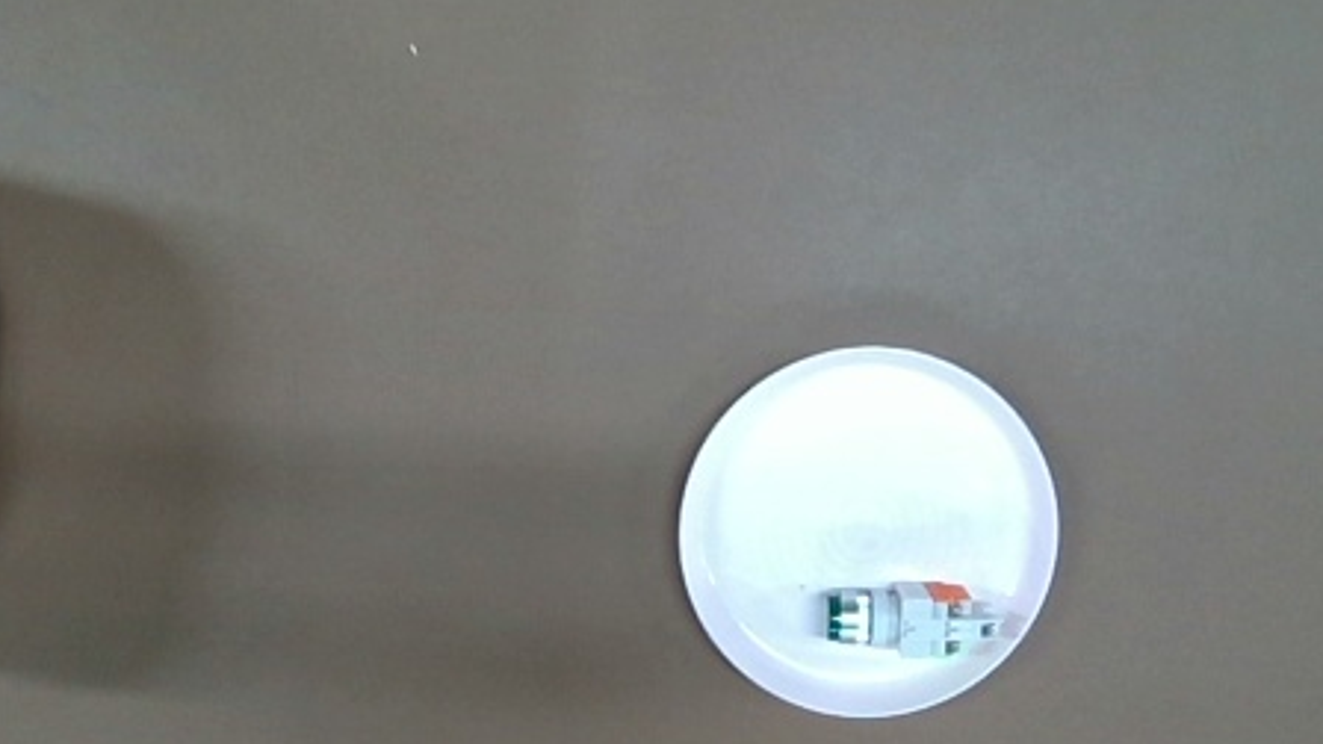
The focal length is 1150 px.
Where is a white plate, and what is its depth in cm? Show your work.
Position in the image: (872, 465)
Edge pixels: (680, 532), (1055, 532)
Size in the image = 1055 - 680 = 375 px
Actual size: about 18.6 cm
Depth = focal length * actual size / size in the image = 1150 * 18.6 / 375 = 57.0 cm
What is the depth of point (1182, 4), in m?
0.528
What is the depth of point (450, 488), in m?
0.585
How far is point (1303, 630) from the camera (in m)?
0.580
